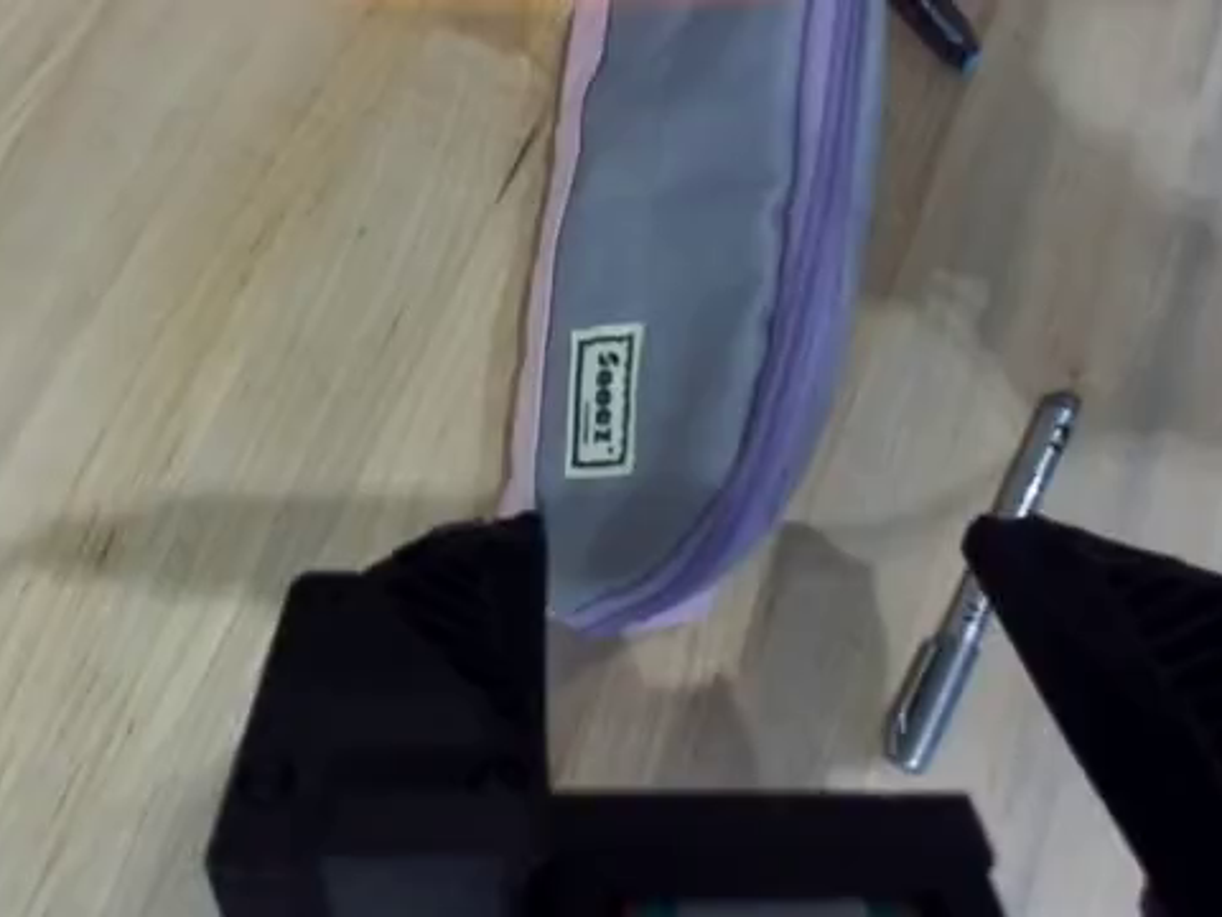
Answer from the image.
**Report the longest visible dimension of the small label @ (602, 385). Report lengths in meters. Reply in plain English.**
Around 0.039 metres long.

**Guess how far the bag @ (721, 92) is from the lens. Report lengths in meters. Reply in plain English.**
Its depth is about 0.231 metres.

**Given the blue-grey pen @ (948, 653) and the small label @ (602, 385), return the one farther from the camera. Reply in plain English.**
Probably the blue-grey pen.

